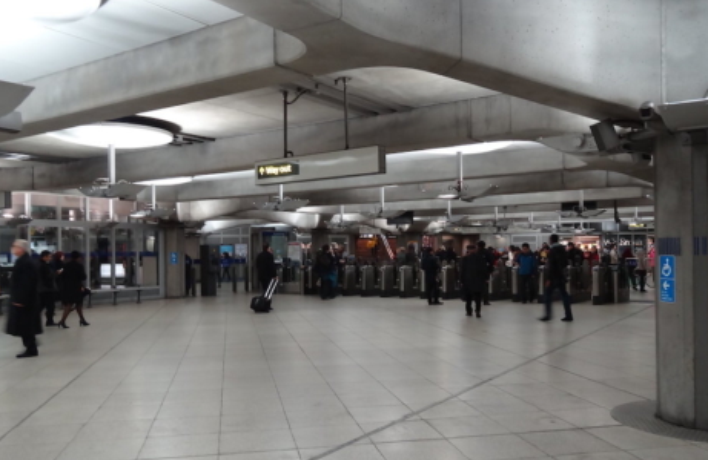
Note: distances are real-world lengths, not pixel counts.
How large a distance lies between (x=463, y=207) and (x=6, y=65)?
22.4 meters

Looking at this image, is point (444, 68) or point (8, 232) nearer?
point (444, 68)

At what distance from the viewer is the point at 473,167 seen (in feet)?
50.5

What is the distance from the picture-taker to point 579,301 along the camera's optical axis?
1980 centimetres

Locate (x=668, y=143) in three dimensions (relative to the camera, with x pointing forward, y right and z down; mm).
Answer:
(5842, 2826, -778)

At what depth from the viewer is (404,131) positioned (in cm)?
1095

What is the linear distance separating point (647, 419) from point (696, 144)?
2.49 m

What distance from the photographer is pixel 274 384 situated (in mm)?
7722

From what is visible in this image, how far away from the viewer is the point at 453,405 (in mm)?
6525

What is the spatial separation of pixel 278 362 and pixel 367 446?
422 cm

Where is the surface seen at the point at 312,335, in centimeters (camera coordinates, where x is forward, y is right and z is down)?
(1242, -78, 200)

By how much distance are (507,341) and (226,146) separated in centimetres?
669

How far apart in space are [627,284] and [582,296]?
1.39 metres

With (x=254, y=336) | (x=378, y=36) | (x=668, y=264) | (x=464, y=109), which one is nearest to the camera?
(x=378, y=36)

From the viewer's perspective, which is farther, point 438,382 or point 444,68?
point 438,382

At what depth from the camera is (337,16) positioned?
449 centimetres

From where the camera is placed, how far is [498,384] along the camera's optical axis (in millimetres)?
7538

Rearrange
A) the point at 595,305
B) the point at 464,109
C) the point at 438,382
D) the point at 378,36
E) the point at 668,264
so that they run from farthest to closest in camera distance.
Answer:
the point at 595,305
the point at 464,109
the point at 438,382
the point at 668,264
the point at 378,36

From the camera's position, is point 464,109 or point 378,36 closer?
point 378,36

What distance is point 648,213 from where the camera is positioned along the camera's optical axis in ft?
111

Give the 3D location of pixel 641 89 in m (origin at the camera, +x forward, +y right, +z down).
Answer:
(5.81, 2.55, -1.25)

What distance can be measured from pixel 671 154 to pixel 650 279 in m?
29.0

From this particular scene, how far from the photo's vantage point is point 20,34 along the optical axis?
7.13 meters
